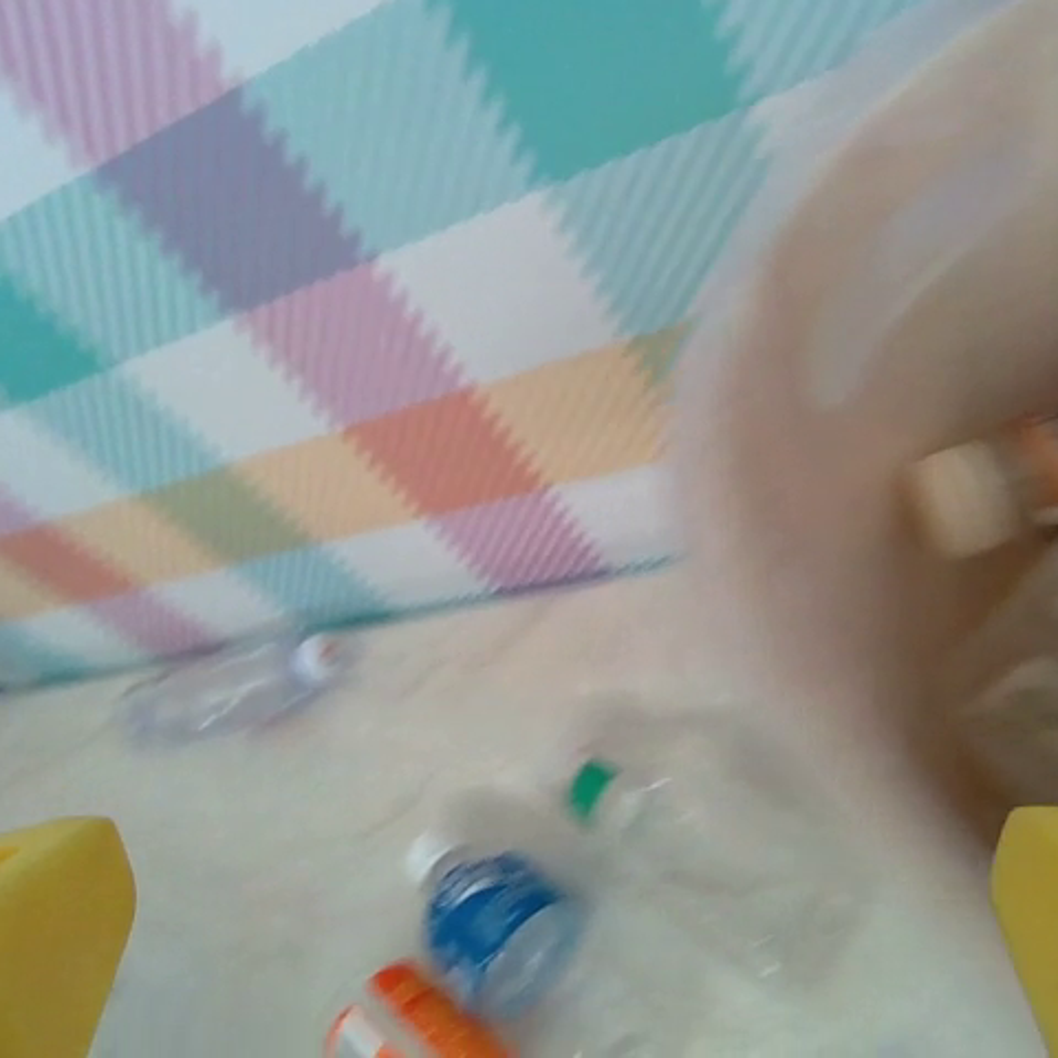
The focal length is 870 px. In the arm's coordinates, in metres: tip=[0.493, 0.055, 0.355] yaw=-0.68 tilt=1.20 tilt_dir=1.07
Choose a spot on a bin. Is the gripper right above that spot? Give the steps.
Bin: pixel (843, 444)
Where the gripper would land: below the image
Offset right in the image ≈ 0.041 m
Offset up in the image ≈ 0.134 m
Image right, in the arm's axes = (cos(yaw), sin(yaw)) = (cos(-0.68), sin(-0.68)) = (0.778, -0.629)
Image up, in the arm's axes = (-sin(yaw), cos(yaw)) = (0.629, 0.778)
Move = offset right * image right + offset up * image up = 0.041 * (0.778, -0.629) + 0.134 * (0.629, 0.778) = (0.116, 0.078) m
Target = tip + move = (0.493, 0.055) + (0.116, 0.078) = (0.609, 0.133) m
Distance to move = sqrt(0.116^2 + 0.078^2) = 0.140 m
Lined up (within 0.02 m)? 0.140 >= 0.02, so no
